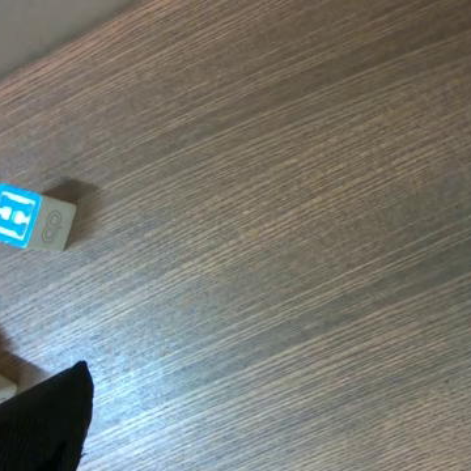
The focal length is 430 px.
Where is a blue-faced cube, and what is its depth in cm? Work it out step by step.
Pixel: (29, 220)
Opposite edges: (20, 246), (37, 194)
Apparent span = sqrt((37 - 20)^2 + (246 - 194)^2) = 55 px
Real span ≈ 3.0 cm
Depth = focal length * real span / apparent span = 430 * 3.0 / 55 = 23.5 cm
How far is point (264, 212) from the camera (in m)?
0.240
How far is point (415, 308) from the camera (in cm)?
22.2
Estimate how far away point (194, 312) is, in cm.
23.9
